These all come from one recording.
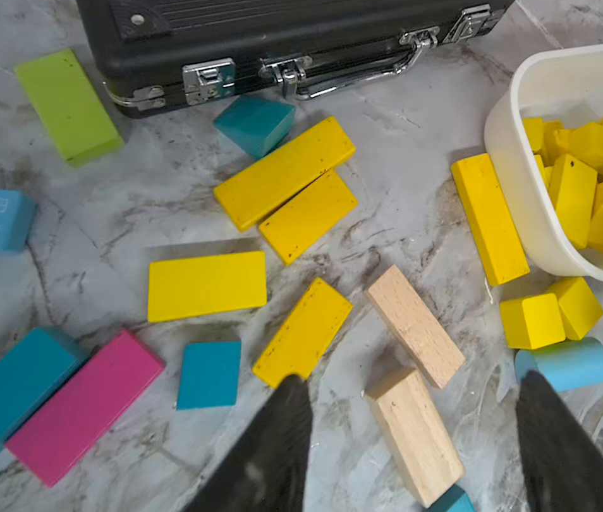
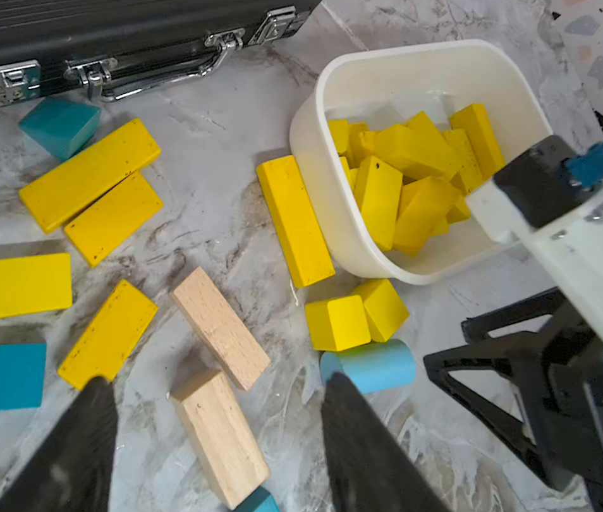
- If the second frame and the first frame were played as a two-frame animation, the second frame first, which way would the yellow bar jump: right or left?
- right
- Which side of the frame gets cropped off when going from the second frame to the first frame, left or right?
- right
